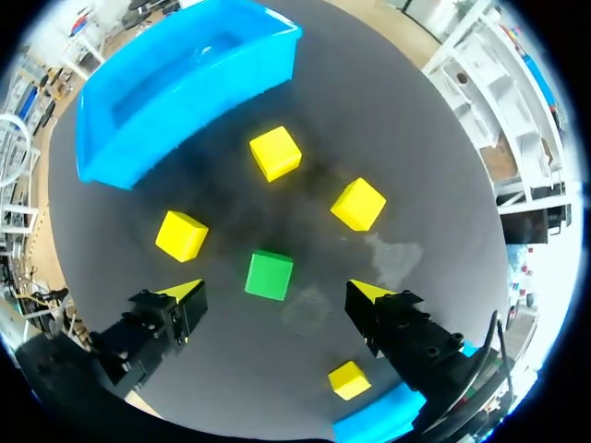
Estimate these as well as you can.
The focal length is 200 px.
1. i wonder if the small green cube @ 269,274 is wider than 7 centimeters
No
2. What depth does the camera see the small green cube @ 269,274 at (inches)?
5.2
